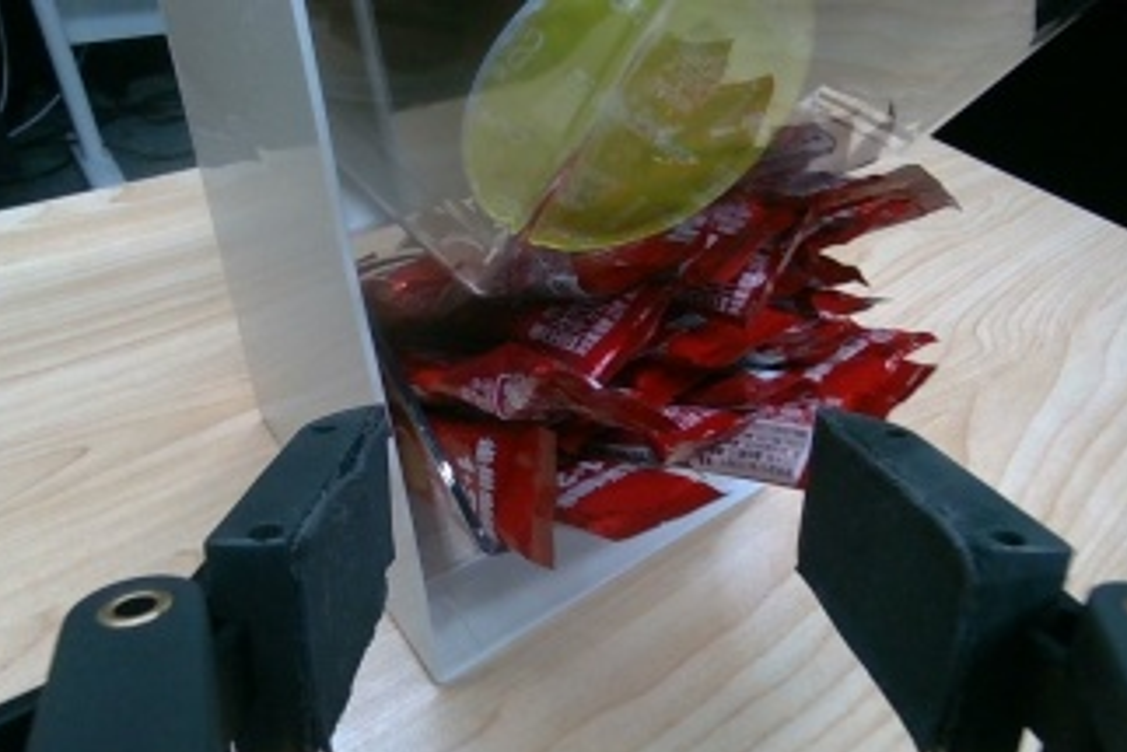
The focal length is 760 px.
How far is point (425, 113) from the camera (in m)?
0.12
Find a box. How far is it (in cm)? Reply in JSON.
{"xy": [358, 99], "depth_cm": 12.9}
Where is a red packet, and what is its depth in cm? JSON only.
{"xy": [621, 498], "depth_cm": 14.5}
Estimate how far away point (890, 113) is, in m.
0.14
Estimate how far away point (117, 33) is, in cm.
142.8
